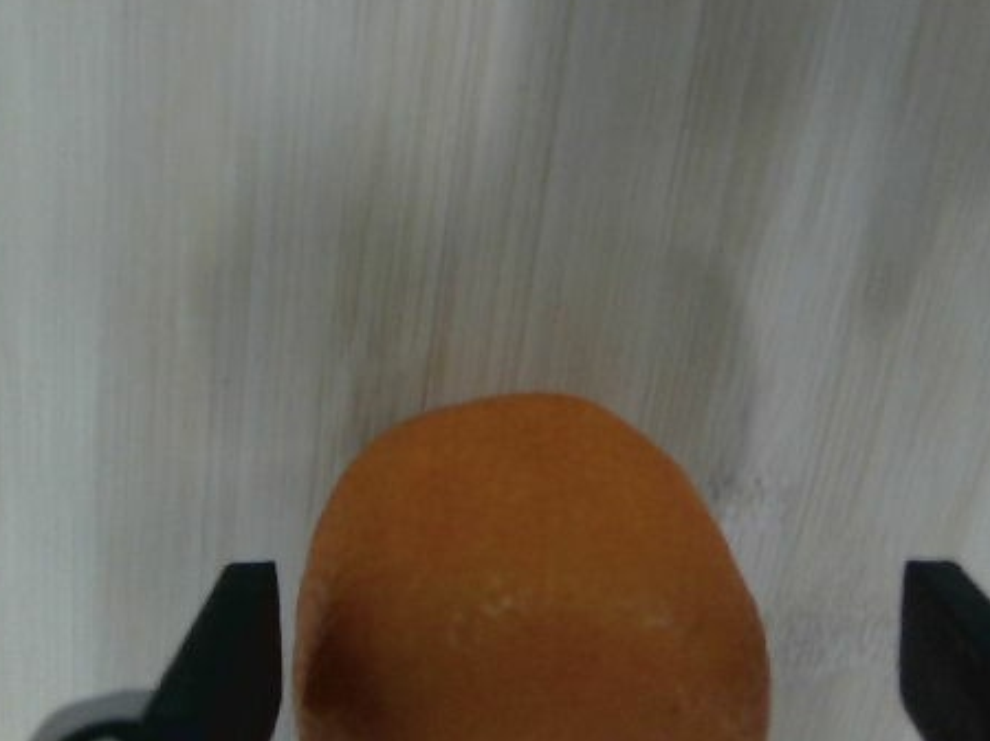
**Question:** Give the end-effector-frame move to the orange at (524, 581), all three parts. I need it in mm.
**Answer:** 9 mm left, 13 mm up and 24 mm back

